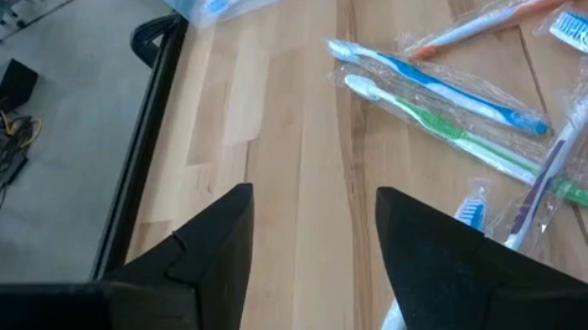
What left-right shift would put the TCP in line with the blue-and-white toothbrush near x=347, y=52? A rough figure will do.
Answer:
right 2 inches
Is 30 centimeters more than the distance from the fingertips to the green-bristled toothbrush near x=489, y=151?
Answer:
yes
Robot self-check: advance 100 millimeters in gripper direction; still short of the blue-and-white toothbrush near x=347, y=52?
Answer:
yes
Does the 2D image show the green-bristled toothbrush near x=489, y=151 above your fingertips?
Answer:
yes
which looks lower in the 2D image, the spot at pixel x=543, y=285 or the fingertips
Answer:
the spot at pixel x=543, y=285
